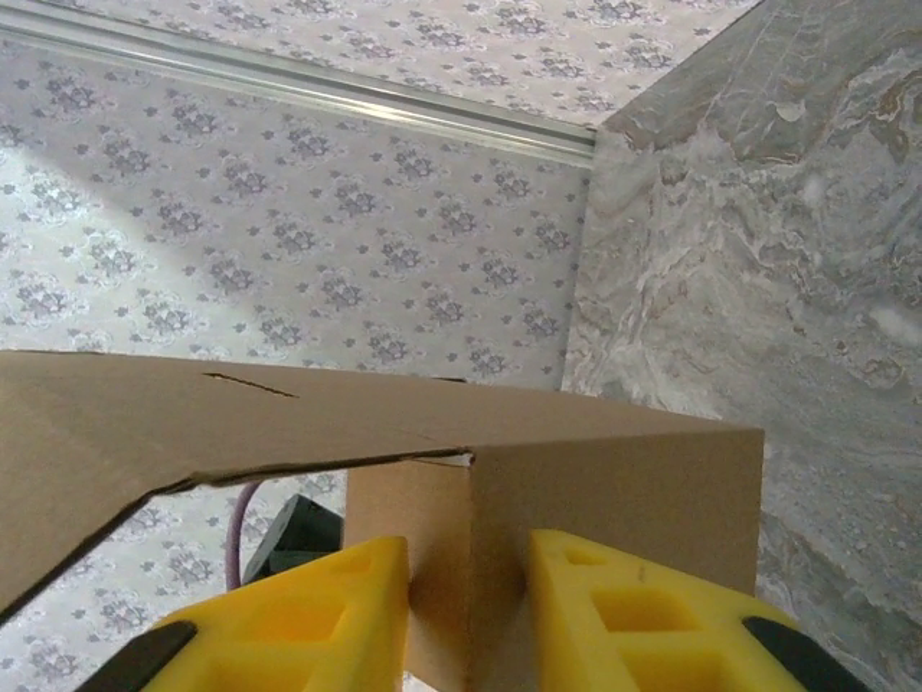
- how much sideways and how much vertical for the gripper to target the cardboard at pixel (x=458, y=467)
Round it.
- left by 0 cm, then up by 2 cm
